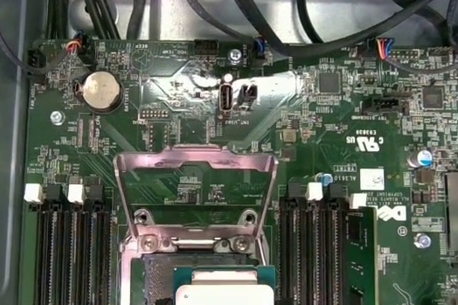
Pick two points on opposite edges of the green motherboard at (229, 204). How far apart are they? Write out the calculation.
True span ≈ 20.6 cm
Endpoints: (52, 201), (447, 208)
Span in the image = √((447 - 52)² + (208 - 201)²) = 395 px
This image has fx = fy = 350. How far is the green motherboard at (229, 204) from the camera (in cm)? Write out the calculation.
Distance = focal length · true span / span in the image = 350 · 20.6 / 395 = 18.3 cm
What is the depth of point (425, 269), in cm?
18.3
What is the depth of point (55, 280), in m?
0.176
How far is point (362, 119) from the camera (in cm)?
18.9
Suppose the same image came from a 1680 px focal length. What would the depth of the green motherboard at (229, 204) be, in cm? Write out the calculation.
Distance = focal length · true span / span in the image = 1680 · 20.6 / 395 = 87.6 cm
